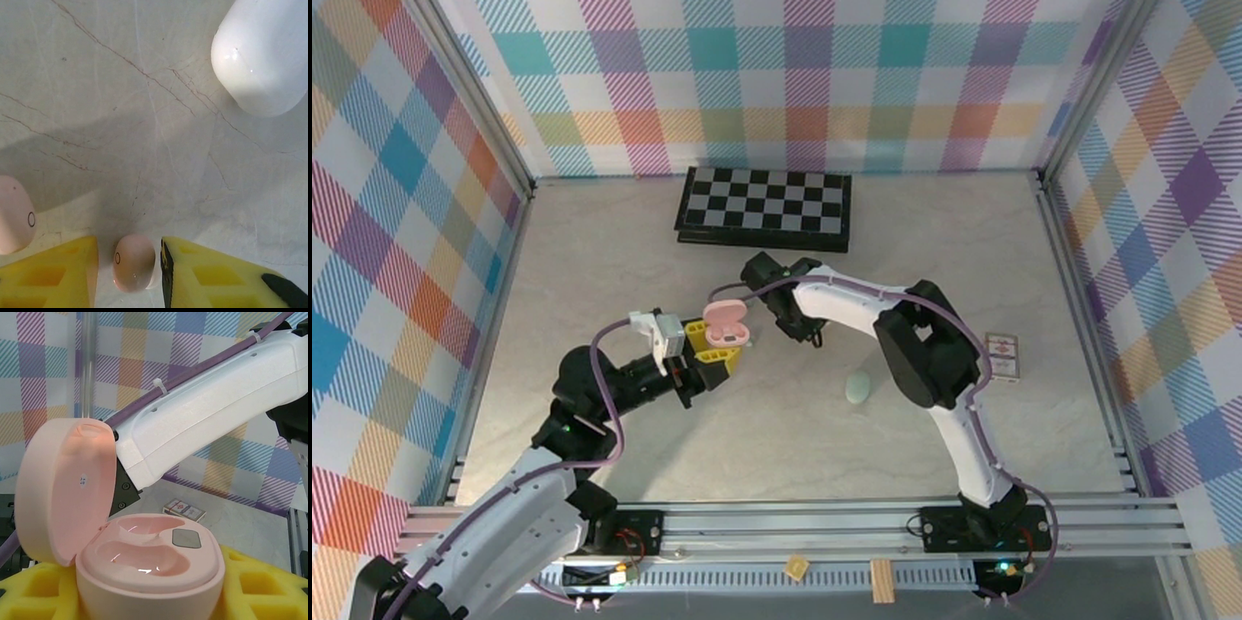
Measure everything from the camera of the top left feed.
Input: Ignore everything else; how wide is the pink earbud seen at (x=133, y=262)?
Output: 1.6 cm
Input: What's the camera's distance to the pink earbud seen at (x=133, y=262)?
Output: 8.8 cm
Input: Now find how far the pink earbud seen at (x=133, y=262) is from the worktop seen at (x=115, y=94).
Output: 5.7 cm
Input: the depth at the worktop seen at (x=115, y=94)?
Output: 8.1 cm
